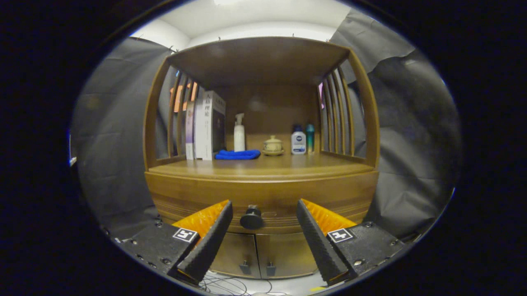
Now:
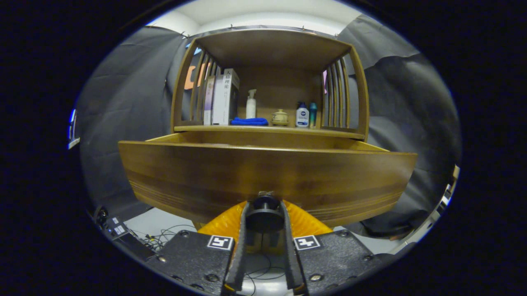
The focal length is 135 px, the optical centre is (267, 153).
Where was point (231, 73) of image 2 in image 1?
[211, 96]
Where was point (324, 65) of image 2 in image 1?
[320, 77]
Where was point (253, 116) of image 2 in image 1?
[241, 146]
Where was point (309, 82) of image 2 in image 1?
[304, 98]
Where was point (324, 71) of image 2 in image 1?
[320, 84]
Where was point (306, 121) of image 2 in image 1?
[303, 147]
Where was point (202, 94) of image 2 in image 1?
[182, 124]
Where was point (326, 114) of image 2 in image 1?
[326, 135]
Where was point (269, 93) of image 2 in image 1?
[259, 117]
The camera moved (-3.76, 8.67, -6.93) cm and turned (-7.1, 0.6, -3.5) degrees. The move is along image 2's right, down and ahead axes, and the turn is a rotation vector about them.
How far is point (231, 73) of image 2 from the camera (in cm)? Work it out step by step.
Match in image 1: (211, 96)
Lens distortion: too large to triangulate
Estimated depth ~ 43.8 cm
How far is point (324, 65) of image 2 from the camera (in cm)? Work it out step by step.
Match in image 1: (320, 77)
Lens distortion: too large to triangulate
Estimated depth ~ 47.6 cm
